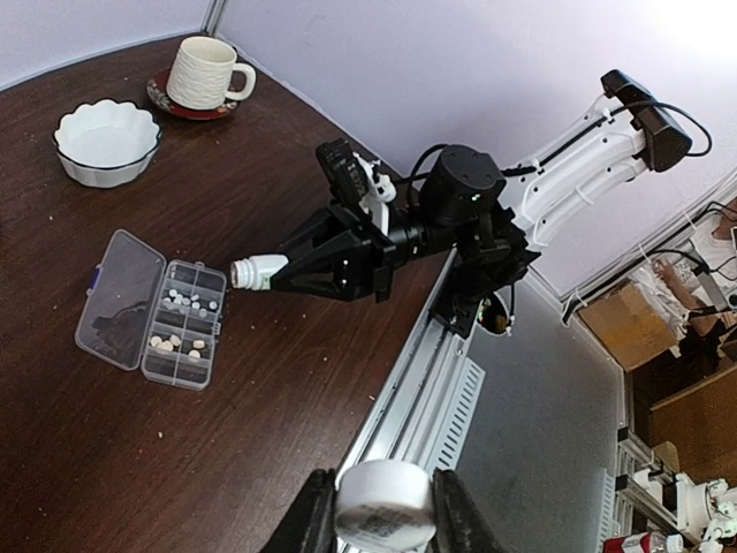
Depth to the spot at pixel x=392, y=373, please.
0.457 m
Check the photo: how much farther is the spot at pixel x=659, y=519 than the spot at pixel x=76, y=432?
0.313 m
How far does the camera sit from the spot at pixel x=516, y=153?
0.653 m
Relative to the camera, is the spot at pixel x=153, y=532 nearer than the spot at pixel x=638, y=373?
yep
What's the length of the vector from the spot at pixel x=541, y=45 to the spot at pixel x=638, y=373?
2.899 m
Tell me the distance from the camera to the spot at pixel x=541, y=45.
0.522 m
what's the real distance the spot at pixel x=392, y=373 to the spot at pixel x=659, y=519
0.681 m
